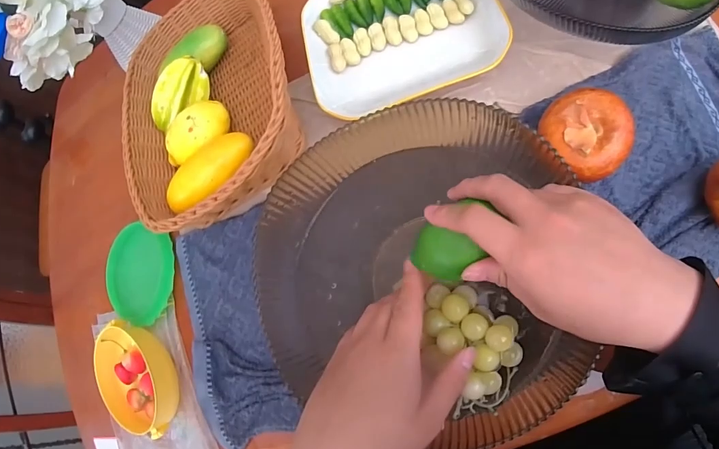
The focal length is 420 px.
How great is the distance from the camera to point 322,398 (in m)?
0.26

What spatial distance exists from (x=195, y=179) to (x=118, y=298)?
8.62 inches

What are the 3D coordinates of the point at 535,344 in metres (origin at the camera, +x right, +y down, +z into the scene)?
(0.129, 0.094, 0.291)

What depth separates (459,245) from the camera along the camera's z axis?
10.77 inches

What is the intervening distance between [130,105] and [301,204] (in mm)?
279

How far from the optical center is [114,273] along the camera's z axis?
0.48 m

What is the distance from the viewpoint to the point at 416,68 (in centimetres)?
38.8

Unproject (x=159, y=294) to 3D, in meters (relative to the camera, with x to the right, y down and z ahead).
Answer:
(-0.241, 0.085, 0.453)

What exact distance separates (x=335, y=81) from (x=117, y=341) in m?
0.39

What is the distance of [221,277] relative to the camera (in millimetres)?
438

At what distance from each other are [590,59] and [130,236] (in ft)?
1.84

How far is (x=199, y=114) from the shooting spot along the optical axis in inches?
16.26

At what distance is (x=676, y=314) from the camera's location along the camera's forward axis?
0.18m

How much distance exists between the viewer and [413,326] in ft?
0.90

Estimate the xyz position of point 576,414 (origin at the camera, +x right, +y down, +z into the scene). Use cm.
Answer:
(17.4, 17.0, 29.9)

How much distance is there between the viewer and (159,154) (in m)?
0.46
